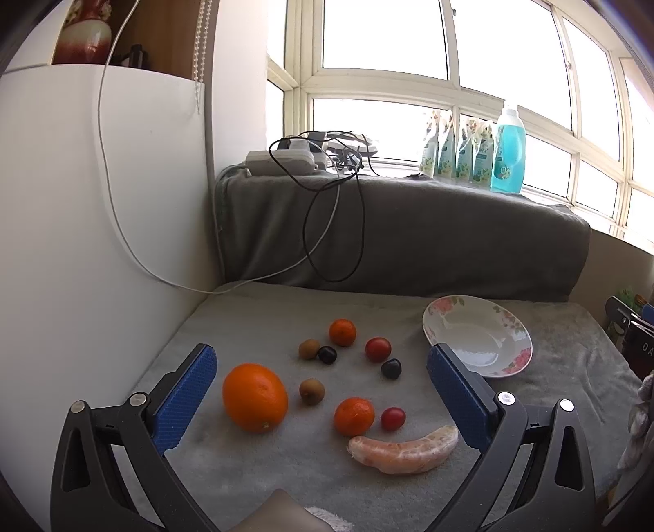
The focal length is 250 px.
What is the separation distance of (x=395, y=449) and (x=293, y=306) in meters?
0.274

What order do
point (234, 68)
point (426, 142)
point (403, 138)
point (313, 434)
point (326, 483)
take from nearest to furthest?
point (326, 483) < point (313, 434) < point (234, 68) < point (426, 142) < point (403, 138)

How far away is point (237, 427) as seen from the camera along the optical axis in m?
0.211

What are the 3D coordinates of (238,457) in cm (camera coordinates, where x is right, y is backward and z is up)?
(-7.9, -17.9, -17.4)

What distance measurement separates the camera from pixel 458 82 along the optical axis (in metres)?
0.787

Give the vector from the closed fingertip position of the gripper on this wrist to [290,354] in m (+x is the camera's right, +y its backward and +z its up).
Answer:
(-0.041, -0.184, -0.072)

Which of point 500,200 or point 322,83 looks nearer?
point 500,200

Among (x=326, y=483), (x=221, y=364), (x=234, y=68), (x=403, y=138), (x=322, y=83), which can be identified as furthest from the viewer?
(x=403, y=138)

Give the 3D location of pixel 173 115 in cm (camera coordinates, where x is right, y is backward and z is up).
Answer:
(-22.1, -27.1, 23.2)

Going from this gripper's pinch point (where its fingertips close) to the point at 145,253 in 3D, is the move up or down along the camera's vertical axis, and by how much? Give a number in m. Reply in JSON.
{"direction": "up", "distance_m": 0.060}

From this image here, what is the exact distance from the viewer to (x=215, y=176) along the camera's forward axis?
41.0 cm

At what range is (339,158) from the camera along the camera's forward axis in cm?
60.9

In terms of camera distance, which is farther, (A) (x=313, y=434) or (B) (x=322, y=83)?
(B) (x=322, y=83)

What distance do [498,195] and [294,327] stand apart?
43.2 centimetres

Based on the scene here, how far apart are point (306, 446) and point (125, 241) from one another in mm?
304

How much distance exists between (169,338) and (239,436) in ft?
0.670

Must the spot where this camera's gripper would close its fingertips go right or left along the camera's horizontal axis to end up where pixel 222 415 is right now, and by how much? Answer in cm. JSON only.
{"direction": "left", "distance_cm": 10.6}

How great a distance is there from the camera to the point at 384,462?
16.4 centimetres

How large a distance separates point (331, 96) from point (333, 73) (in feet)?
0.382

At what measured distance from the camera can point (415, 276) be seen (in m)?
0.439

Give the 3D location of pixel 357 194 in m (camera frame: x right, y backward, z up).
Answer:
(0.056, -0.388, 0.124)

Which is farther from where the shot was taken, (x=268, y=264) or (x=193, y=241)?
(x=268, y=264)

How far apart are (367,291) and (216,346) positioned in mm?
283

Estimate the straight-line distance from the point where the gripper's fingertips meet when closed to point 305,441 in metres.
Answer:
0.149

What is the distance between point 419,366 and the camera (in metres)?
0.290

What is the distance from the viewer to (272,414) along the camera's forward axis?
198mm

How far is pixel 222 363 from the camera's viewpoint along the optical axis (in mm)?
291
